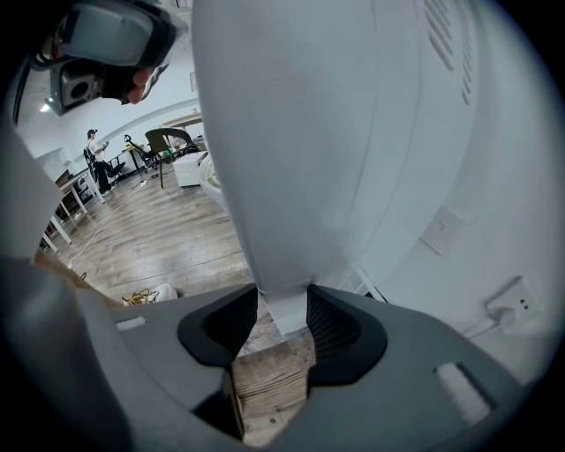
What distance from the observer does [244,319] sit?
7.5 cm

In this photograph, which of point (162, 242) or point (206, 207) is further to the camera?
point (206, 207)

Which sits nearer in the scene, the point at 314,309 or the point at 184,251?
the point at 314,309

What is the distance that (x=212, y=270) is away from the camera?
49.0cm

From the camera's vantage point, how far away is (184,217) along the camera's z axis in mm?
774

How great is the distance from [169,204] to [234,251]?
2.855ft

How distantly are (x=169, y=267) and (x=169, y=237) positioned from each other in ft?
0.780

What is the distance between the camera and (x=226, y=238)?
0.626 metres

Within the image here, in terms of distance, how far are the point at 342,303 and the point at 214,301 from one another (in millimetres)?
69

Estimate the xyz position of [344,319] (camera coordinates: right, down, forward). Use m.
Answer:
(0.031, 0.049, 0.054)

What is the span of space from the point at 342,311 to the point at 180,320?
0.075 metres

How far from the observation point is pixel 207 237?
24.92 inches

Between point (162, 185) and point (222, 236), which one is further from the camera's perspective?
point (162, 185)

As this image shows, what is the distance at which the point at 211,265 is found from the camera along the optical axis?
1.670 feet

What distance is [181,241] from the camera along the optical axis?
61.2 cm

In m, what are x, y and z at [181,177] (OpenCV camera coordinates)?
(-0.966, -0.416, 1.048)

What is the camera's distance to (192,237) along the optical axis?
24.85 inches

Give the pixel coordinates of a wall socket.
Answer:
(511, 304)
